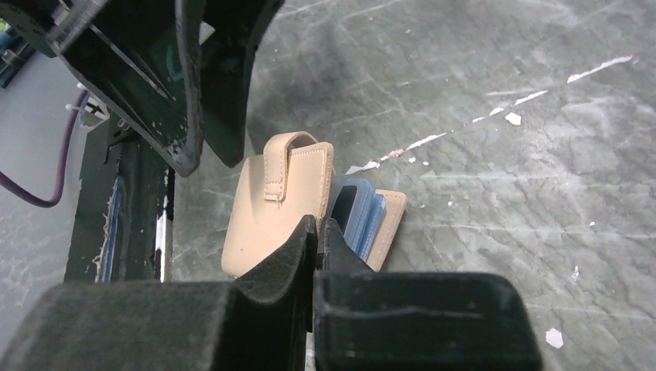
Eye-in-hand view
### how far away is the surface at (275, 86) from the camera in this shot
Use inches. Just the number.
11.2

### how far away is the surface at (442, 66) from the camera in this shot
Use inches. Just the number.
8.7

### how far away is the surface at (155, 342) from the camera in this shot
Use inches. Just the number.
1.2

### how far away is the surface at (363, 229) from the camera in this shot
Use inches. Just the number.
6.8

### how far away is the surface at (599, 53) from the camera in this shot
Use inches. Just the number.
7.1

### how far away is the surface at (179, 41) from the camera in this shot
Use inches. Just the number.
6.2

